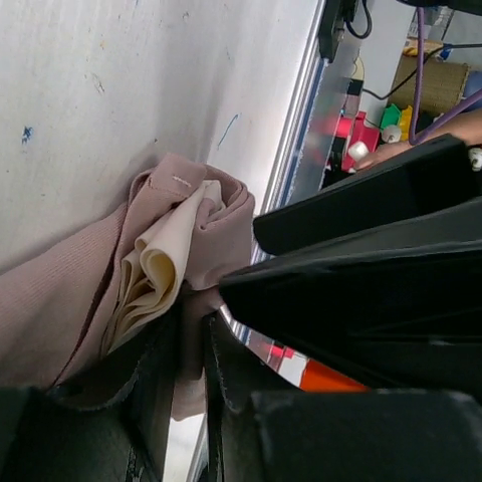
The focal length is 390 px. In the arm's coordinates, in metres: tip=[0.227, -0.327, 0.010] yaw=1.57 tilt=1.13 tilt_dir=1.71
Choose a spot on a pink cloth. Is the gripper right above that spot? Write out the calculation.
Pink cloth: pixel (27, 326)
Going straight down, the gripper lands at: (162, 299)
Gap right in the picture ~ -0.056 m
Gap up in the picture ~ 0.053 m (as if seen from straight overhead; perspective puts the point's pixel below the landing spot)
Picture right, in the arm's axes = (cos(yaw), sin(yaw)) = (cos(1.57), sin(1.57)) = (0.001, 1.000)
Picture up, in the arm's axes = (-sin(yaw), cos(yaw)) = (-1.000, 0.001)
Move = gap right * picture right + gap up * picture up = -0.056 * (0.001, 1.000) + 0.053 * (-1.000, 0.001) = (-0.053, -0.056) m
Goal = tip + move = (0.227, -0.327) + (-0.053, -0.056) = (0.174, -0.383) m
Length of the move = sqrt((-0.053)**2 + (-0.056)**2) = 0.077 m
Lined up (within 0.02 m)? 0.077 >= 0.02, so no
